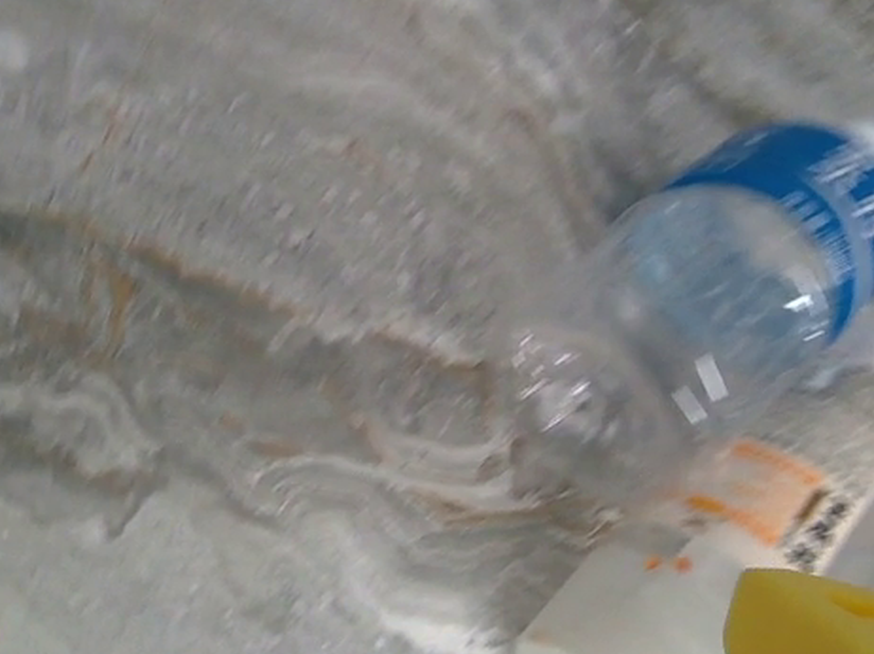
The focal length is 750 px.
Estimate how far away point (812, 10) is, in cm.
31.1
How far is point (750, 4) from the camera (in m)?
0.29
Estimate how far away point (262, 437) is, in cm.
18.5
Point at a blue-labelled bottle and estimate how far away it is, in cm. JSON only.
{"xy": [712, 297], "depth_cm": 19.3}
